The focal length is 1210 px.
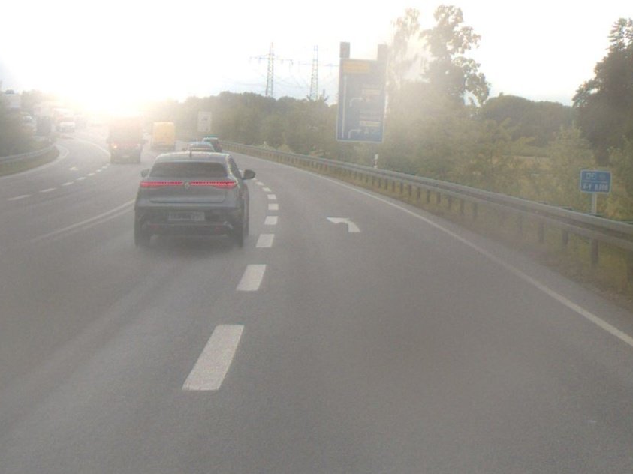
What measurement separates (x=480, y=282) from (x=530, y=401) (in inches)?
274

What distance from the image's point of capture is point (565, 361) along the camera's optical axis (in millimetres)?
9107

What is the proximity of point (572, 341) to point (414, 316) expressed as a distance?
7.23 ft

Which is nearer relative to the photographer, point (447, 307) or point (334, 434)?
point (334, 434)

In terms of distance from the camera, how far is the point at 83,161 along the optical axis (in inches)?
718

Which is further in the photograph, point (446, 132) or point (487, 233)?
point (446, 132)

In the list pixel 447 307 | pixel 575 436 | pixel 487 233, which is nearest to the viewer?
pixel 575 436

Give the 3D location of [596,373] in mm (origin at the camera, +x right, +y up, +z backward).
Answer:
(2011, -934, -8732)

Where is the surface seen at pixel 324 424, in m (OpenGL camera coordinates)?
(0.05, -1.05, -7.25)

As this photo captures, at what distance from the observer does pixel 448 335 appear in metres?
10.6

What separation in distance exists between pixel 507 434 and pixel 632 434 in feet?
2.32

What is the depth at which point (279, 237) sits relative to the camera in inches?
887

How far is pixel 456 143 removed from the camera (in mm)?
56435

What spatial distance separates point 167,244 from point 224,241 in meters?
0.88

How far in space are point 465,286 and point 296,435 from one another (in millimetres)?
7514

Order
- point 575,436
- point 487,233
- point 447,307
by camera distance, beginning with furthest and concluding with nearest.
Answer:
point 487,233
point 447,307
point 575,436

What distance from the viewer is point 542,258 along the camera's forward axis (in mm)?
18350

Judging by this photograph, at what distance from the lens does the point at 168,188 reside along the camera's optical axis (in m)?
18.5

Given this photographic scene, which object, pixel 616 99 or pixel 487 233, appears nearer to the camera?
pixel 616 99

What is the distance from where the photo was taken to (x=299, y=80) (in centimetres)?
7020

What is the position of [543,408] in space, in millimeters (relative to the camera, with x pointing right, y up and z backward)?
(1403, -1007, -7551)

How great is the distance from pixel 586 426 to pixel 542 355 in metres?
2.44

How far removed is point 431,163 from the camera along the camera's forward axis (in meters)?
64.1
